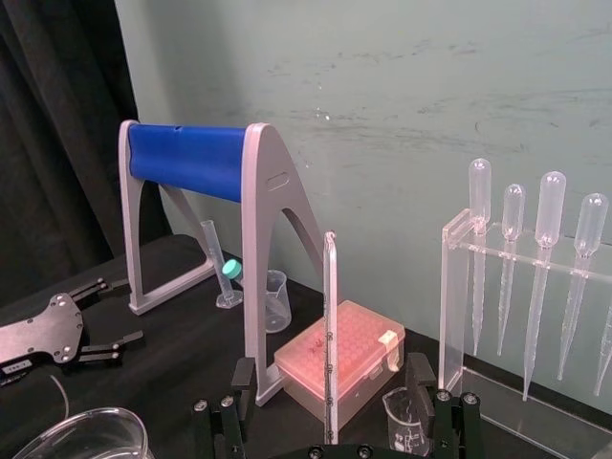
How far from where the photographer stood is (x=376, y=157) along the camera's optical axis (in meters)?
0.722

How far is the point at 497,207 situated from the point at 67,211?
3.137 feet

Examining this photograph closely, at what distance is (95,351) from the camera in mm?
361

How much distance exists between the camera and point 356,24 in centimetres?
63.4

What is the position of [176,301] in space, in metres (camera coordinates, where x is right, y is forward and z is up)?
(-0.212, 0.598, -0.105)

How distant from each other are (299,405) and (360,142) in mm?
507

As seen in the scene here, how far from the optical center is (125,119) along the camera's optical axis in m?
1.058

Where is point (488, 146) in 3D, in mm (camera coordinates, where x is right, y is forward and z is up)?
(270, 567, 135)

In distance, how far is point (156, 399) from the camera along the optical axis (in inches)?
16.80

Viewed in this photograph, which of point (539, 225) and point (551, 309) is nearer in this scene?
point (539, 225)

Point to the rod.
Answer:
[330, 288]

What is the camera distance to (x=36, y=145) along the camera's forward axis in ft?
2.819

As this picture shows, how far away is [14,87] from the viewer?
0.816 metres

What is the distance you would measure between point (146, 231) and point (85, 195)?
1.040 ft

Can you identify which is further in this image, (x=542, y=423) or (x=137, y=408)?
(x=137, y=408)

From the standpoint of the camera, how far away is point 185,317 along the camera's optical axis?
55.6 cm

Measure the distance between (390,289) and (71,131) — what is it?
2.525 ft

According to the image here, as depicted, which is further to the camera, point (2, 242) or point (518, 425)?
point (2, 242)
